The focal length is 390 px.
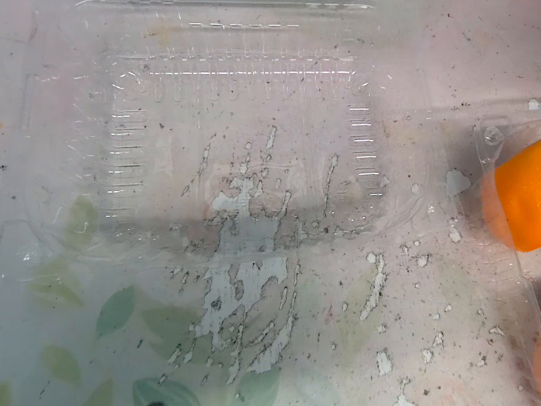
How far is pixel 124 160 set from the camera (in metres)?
0.268

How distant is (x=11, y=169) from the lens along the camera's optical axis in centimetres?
26.9

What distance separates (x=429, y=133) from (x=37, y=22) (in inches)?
10.72

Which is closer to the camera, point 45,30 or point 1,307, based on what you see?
point 1,307

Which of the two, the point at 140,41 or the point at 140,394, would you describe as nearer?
the point at 140,394

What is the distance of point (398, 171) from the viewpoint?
25.9 centimetres

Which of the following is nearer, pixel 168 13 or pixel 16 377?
pixel 16 377

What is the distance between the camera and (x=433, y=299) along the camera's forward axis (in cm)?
23.6

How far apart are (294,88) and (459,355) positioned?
7.80 inches

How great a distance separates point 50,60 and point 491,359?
332mm

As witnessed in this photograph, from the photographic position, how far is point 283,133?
270mm

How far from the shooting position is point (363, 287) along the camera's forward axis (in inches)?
9.47

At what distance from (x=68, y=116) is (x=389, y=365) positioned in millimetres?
243

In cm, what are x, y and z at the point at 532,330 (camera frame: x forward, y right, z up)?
(22.7, 17.0, -7.9)

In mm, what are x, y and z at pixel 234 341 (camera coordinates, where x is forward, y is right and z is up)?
(237, -16, -72)

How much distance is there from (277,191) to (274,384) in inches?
4.12

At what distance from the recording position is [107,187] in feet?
0.867

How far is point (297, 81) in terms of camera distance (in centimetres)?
28.0

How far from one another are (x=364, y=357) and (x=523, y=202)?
0.410 feet

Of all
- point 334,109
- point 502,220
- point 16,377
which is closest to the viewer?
point 502,220

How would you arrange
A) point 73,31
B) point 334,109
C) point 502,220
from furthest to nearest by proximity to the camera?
1. point 73,31
2. point 334,109
3. point 502,220

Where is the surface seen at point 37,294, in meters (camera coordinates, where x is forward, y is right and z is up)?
(0.250, -0.119, -0.045)

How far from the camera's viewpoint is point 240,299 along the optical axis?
0.243m
